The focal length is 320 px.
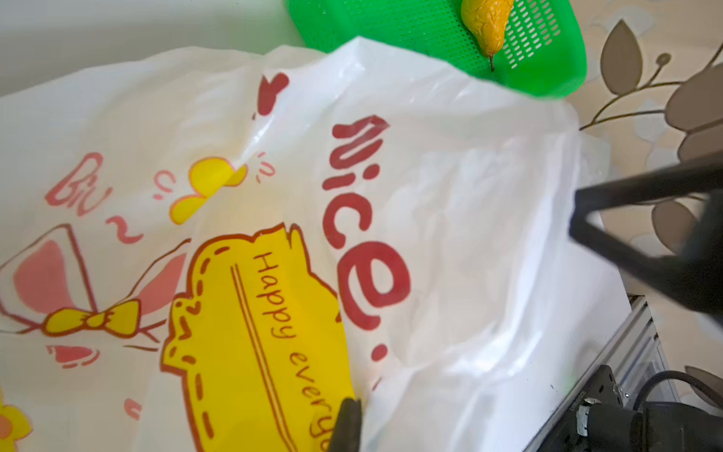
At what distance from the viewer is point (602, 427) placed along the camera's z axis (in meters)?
0.377

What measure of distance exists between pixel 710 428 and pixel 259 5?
1.940 feet

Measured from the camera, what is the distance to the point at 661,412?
33.7 centimetres

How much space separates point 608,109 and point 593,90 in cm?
4.2

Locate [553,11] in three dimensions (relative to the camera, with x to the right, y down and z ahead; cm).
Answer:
(25.7, -26.8, 42.6)

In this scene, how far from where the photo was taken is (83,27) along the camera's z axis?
23.2cm

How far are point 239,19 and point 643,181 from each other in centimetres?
31.9

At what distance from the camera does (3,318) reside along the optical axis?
159mm

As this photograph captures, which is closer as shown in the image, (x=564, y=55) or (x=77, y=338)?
(x=77, y=338)

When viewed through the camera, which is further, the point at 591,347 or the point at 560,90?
the point at 591,347

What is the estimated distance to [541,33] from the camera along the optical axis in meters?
0.440

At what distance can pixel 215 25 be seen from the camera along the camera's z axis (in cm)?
27.9

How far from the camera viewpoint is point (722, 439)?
0.298m

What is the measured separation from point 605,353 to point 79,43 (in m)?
0.707

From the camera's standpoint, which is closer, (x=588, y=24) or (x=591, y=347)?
(x=591, y=347)

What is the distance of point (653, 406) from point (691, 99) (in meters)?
0.429

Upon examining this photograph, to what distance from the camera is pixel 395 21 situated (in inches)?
15.13

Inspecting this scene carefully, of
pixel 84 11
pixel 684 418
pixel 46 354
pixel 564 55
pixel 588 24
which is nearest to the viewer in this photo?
pixel 46 354

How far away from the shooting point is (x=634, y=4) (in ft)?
1.656

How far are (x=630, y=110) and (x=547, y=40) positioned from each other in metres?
0.235

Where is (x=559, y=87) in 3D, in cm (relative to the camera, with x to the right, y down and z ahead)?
(23.6, -15.4, 37.7)

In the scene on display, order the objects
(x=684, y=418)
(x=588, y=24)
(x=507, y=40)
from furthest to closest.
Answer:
(x=588, y=24)
(x=507, y=40)
(x=684, y=418)

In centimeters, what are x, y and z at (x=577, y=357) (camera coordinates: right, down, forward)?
(31.3, 17.9, 44.6)
